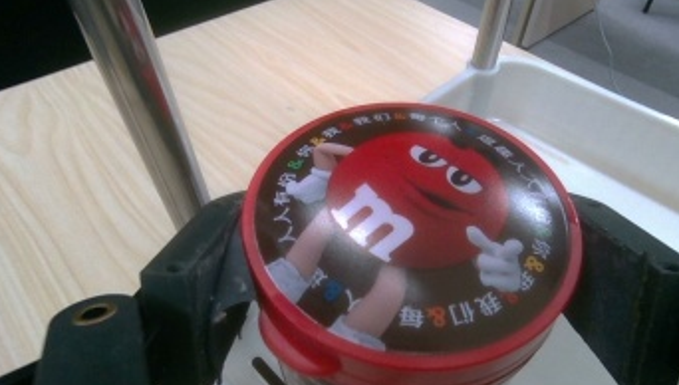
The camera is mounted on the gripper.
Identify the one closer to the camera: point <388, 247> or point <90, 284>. That would be point <388, 247>.
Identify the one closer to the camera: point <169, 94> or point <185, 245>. That would be point <185, 245>.
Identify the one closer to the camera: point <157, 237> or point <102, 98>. That would be point <157, 237>.
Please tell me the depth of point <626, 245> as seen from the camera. Estimated at 7.2 cm.
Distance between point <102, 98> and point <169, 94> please I'd say 26.3 cm.
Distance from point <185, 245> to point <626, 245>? It's about 7.6 cm.
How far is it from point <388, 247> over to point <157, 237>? roughly 19.4 cm
